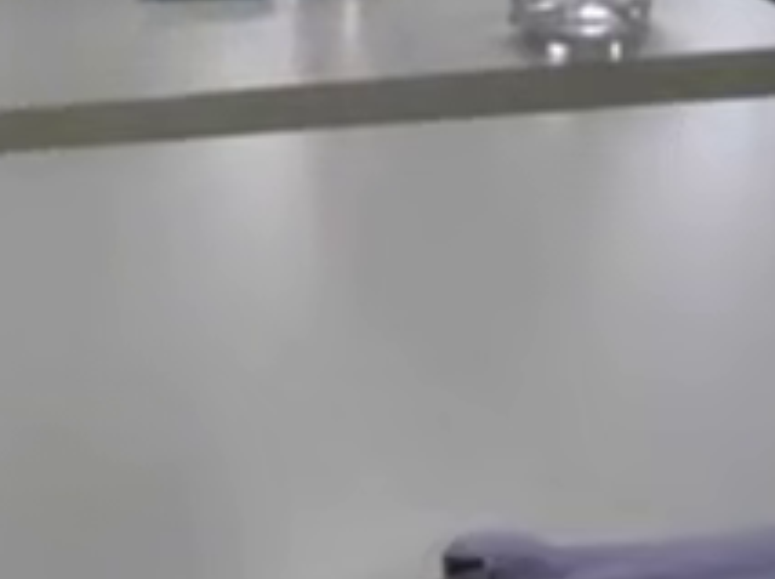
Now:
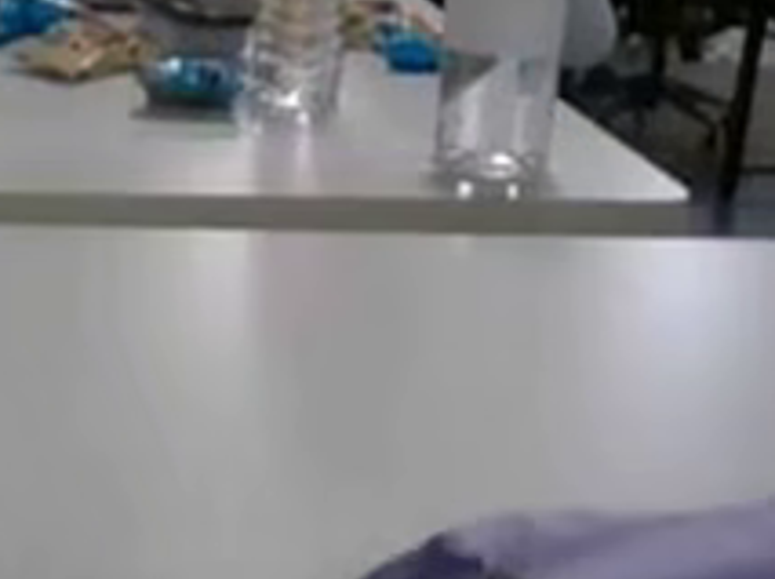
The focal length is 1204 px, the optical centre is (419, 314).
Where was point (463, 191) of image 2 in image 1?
[555, 55]
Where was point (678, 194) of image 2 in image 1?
out of view
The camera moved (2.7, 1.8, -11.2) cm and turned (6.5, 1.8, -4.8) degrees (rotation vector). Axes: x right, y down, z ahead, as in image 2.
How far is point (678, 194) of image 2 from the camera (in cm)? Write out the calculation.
In image 1: out of view, so can't triangulate
Depth ≈ 67.8 cm
